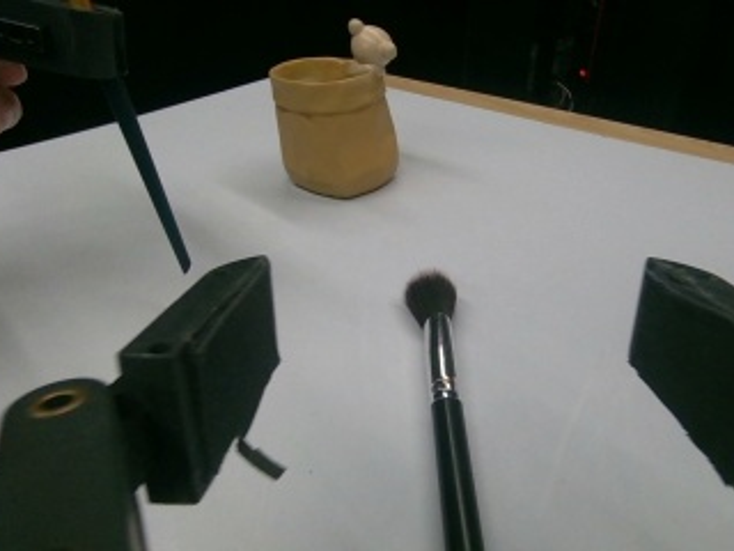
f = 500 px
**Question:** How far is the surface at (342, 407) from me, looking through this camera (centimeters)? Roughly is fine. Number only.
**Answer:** 20

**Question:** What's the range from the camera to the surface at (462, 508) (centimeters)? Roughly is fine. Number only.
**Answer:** 15

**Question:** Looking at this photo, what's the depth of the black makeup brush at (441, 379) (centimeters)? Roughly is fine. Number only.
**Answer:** 19

